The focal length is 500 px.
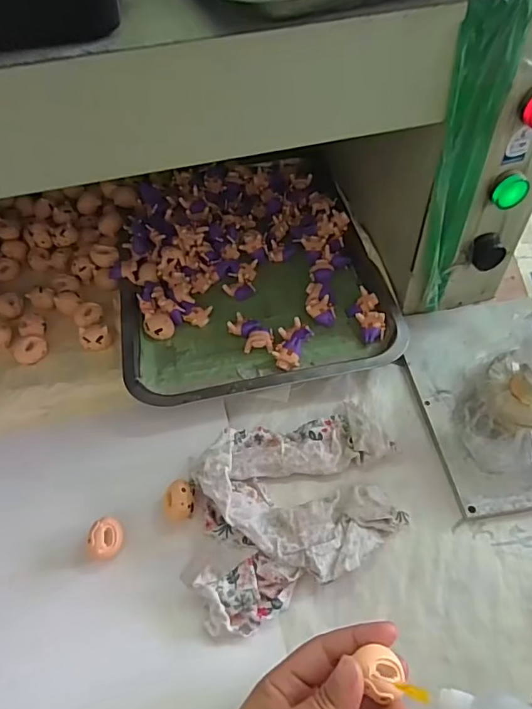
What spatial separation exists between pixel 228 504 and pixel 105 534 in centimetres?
9.7

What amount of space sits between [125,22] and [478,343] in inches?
14.95

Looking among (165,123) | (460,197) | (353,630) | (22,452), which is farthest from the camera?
(165,123)

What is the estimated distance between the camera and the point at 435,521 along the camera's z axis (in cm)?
38.5

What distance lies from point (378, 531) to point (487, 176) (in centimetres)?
28.7

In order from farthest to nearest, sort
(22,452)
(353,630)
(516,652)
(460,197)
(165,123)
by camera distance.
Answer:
1. (165,123)
2. (22,452)
3. (460,197)
4. (516,652)
5. (353,630)

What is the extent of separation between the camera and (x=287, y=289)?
20.44 inches

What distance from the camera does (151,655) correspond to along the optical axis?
339 mm

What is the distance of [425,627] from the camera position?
0.342 metres

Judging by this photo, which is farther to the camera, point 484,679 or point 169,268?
point 169,268

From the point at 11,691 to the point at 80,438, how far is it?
186 mm

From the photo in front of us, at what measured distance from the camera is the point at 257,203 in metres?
0.594

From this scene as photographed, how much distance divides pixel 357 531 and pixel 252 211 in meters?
0.381

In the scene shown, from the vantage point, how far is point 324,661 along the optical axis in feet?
0.966

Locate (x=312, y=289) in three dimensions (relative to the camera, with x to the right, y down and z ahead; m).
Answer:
(0.048, -0.066, 0.504)

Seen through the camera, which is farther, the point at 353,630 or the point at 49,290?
the point at 49,290

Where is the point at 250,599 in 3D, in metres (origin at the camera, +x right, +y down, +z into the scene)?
(-0.011, 0.171, 0.345)

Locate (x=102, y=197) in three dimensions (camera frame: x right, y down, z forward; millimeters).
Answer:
(-190, -183, 576)

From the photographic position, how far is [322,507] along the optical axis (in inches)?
15.10

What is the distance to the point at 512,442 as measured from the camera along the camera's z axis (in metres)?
0.394

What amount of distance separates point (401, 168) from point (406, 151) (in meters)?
0.023

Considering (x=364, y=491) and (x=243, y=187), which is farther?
(x=243, y=187)

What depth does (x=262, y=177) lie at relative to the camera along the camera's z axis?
1.948ft
